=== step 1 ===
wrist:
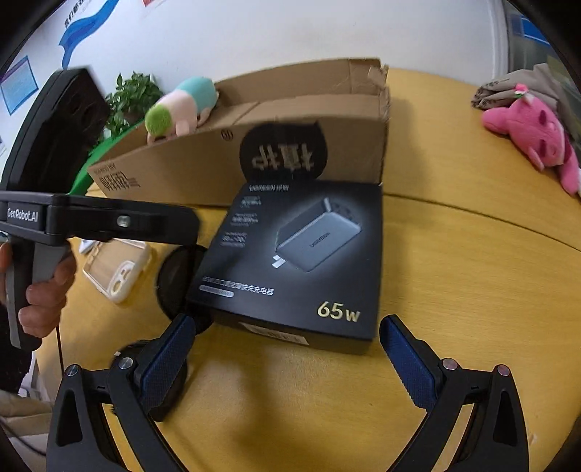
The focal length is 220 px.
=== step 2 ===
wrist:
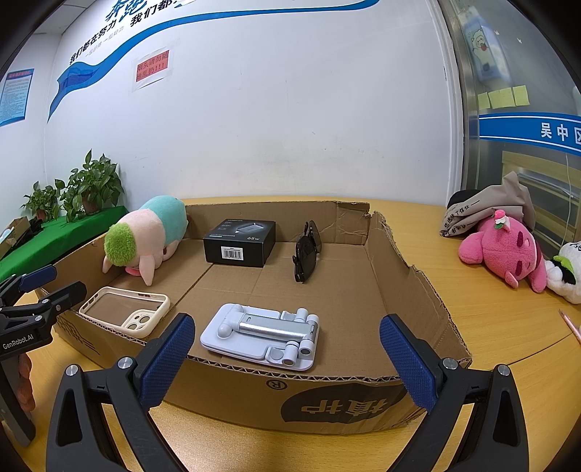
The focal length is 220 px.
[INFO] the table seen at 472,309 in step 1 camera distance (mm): 102
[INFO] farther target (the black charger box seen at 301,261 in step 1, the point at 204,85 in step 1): point at 204,85 in step 1
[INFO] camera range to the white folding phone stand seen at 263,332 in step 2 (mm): 185
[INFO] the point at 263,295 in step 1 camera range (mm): 105
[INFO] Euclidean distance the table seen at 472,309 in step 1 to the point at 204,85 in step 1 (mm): 538
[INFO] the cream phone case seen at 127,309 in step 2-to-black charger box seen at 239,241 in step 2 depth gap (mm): 93
